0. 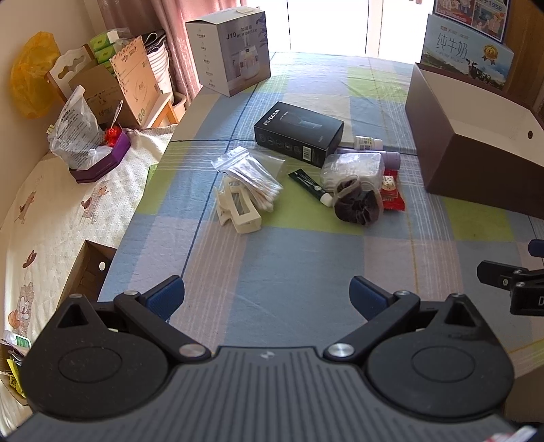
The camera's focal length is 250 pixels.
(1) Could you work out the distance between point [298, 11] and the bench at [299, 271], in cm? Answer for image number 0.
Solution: approximately 171.4 centimeters
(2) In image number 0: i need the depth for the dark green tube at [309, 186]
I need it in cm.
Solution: approximately 34.8 centimeters
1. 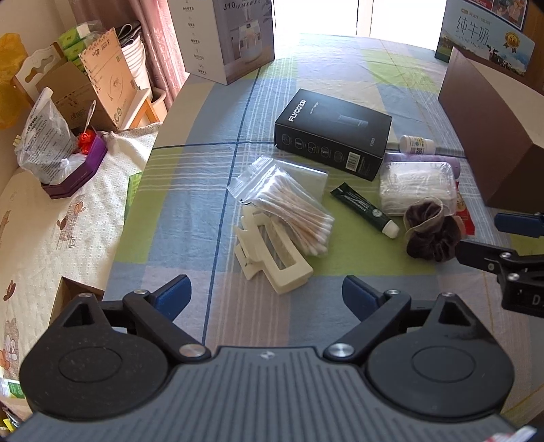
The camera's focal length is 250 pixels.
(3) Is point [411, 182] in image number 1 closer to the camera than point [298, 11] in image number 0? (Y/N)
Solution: Y
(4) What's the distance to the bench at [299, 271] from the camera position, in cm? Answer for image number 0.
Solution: approximately 29.0 centimeters
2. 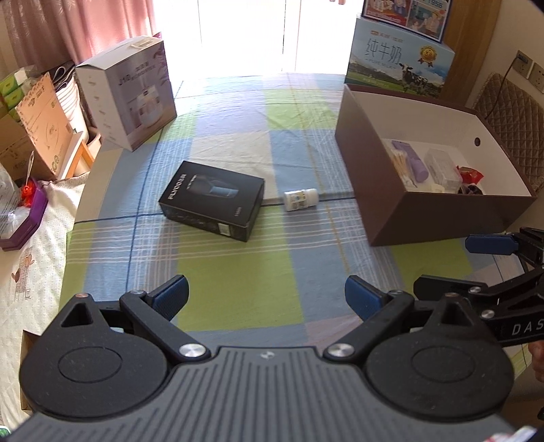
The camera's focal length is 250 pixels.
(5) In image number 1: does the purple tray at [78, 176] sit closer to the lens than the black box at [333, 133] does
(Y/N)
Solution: N
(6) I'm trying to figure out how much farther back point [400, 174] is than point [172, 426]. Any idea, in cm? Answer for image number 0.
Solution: approximately 32.9 centimeters
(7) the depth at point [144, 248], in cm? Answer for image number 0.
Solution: approximately 32.5 centimeters
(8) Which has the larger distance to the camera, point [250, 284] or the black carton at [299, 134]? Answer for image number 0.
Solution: the black carton at [299, 134]
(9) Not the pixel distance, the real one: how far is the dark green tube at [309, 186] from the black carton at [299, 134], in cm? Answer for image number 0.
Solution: approximately 8.5 centimeters
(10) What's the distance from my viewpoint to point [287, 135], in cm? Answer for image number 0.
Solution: approximately 36.9 centimeters
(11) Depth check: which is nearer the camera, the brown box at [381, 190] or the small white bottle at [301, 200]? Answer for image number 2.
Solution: the brown box
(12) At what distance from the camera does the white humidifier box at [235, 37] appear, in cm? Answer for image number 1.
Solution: approximately 33.5 centimeters
